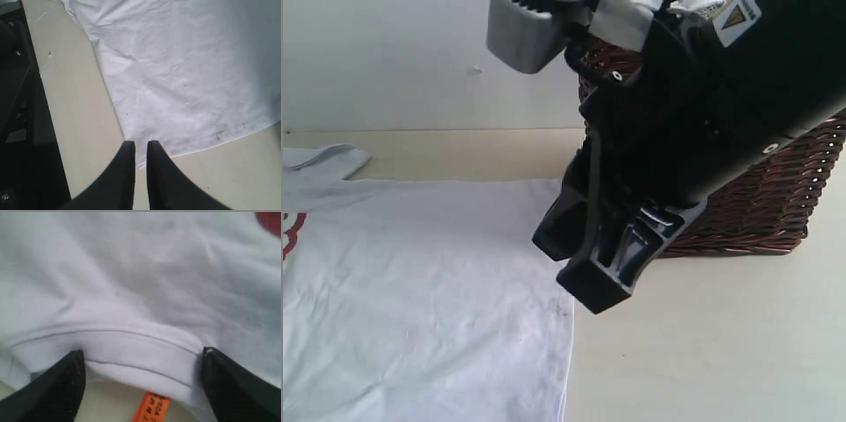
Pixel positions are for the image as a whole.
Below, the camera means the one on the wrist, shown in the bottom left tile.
**State the lateral offset of the orange tag at pixel (151, 409) with respect to the gripper tips. (in millimetres)**
right by 5

**To aim at the orange tag at pixel (151, 409), must I shift up or down in what my camera sees?**
down

